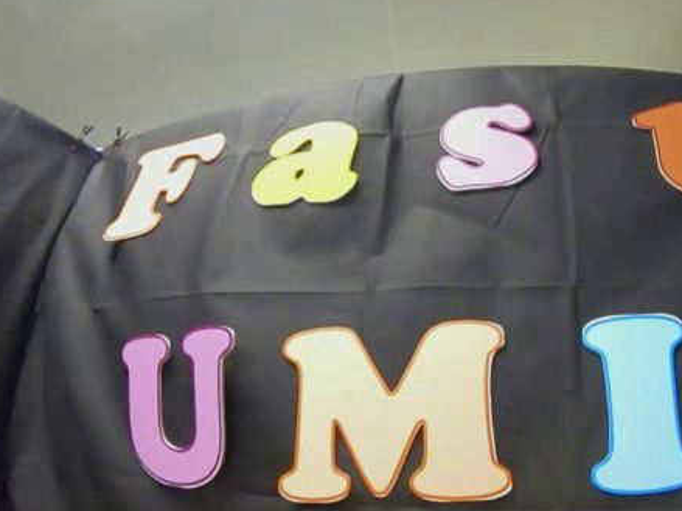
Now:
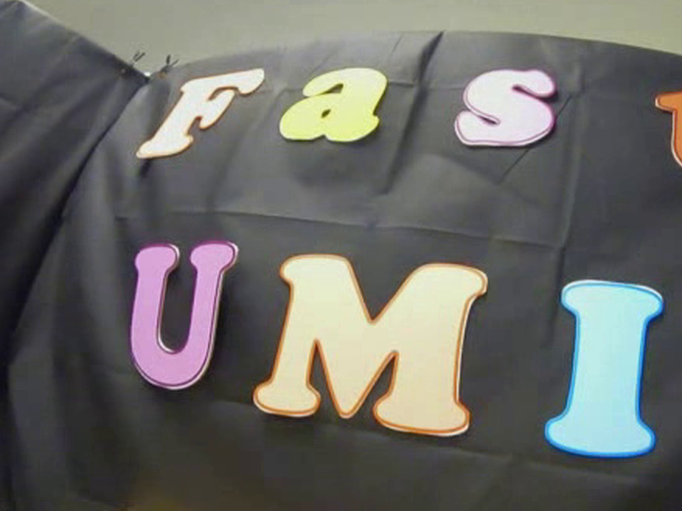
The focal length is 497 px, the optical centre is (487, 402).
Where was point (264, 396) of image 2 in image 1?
[290, 486]
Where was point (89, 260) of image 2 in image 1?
[72, 358]
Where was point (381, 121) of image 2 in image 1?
[359, 176]
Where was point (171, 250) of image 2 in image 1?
[160, 340]
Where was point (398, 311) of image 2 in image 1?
[417, 377]
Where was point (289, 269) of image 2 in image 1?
[292, 347]
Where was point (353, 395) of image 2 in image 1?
[385, 472]
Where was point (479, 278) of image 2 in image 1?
[494, 331]
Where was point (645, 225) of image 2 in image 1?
[649, 251]
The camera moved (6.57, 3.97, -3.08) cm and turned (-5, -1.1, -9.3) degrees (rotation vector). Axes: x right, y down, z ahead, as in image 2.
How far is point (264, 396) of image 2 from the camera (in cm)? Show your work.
Match in image 1: (290, 486)
Lens distortion: too large to triangulate
Estimated depth ~ 78.9 cm
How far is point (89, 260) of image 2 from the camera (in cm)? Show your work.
Match in image 1: (72, 358)
Lens distortion: too large to triangulate
Estimated depth ~ 82.4 cm
